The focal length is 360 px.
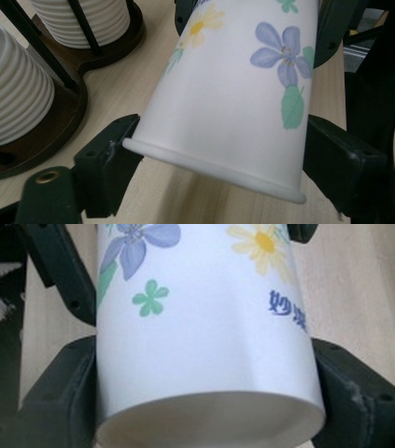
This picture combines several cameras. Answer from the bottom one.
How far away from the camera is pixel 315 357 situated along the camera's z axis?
8.4 centimetres

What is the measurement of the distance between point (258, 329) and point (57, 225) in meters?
0.073

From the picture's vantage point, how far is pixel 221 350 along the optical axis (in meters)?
0.062

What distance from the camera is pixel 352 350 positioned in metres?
0.176

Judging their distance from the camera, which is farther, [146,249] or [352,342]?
[352,342]

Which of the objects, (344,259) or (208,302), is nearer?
(208,302)

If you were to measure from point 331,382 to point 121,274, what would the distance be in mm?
49

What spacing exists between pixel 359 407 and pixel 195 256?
0.136ft

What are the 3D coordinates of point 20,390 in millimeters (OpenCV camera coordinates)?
(-91, 28, 178)

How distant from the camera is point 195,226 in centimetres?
7.0

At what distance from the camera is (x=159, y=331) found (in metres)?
0.064

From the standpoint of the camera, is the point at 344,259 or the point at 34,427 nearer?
the point at 34,427

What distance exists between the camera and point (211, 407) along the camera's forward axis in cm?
6.5

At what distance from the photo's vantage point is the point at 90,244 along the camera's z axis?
8.01 inches

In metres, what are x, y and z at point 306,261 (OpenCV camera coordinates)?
(0.056, -0.039, 0.192)

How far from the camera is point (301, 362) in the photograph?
71 millimetres

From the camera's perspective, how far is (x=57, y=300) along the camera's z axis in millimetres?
194

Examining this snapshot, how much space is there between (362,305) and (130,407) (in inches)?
6.04

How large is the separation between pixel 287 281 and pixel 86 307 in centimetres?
6.8

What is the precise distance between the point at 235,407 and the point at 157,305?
2.3cm

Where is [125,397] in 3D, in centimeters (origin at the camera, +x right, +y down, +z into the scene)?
(-1.3, 1.1, 6.4)
